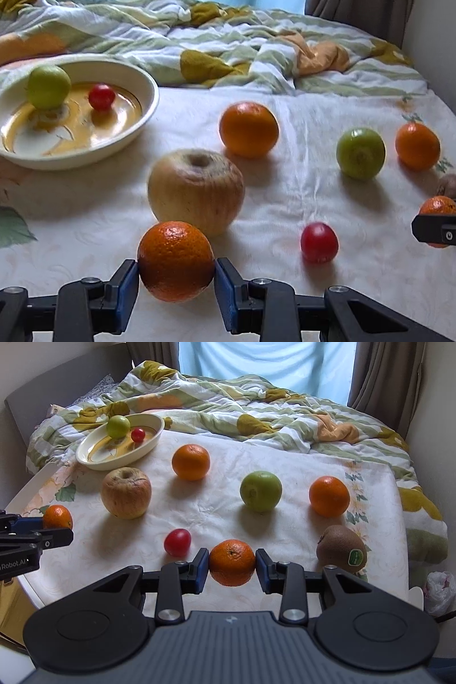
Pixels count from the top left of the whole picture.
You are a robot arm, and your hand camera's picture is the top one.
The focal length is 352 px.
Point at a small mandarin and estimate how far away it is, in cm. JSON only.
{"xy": [176, 261], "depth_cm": 13.5}
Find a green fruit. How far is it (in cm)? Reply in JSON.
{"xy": [48, 86], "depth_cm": 35.9}
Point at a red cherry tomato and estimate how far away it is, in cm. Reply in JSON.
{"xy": [101, 97], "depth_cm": 36.6}
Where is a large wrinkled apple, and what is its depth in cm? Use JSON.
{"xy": [195, 193], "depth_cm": 23.0}
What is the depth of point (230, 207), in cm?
24.1
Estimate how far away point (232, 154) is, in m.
0.34
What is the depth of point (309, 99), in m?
0.42
